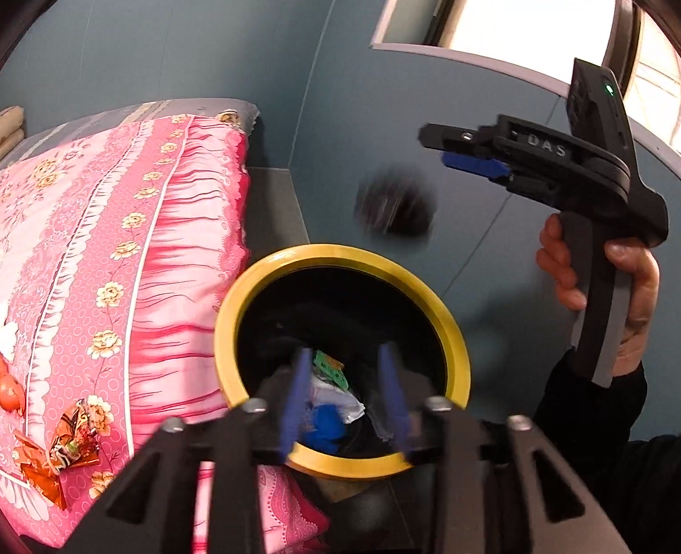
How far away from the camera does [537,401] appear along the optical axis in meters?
0.266

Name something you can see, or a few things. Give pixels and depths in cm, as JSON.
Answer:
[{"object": "green wrapper", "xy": [329, 368], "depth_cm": 45.0}]

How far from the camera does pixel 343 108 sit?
866 millimetres

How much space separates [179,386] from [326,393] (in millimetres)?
234

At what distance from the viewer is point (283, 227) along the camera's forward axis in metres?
1.277

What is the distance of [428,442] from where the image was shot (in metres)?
0.069

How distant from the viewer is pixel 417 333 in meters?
0.348

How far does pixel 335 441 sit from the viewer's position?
35.7 centimetres

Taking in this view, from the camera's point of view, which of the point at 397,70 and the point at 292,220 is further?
the point at 292,220

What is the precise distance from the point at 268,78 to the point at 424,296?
1566 mm

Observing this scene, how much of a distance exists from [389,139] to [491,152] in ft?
1.726

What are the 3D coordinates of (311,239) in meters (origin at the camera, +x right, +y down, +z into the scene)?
(-0.130, -0.166, 1.212)

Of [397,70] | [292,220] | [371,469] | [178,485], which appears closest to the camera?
[178,485]

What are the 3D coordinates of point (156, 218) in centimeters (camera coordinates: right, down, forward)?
(-33.2, -10.9, 40.3)

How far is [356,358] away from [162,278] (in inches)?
13.25

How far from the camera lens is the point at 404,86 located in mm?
520

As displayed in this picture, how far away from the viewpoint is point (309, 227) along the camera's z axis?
126.0 cm

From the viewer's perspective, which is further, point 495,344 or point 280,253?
point 495,344
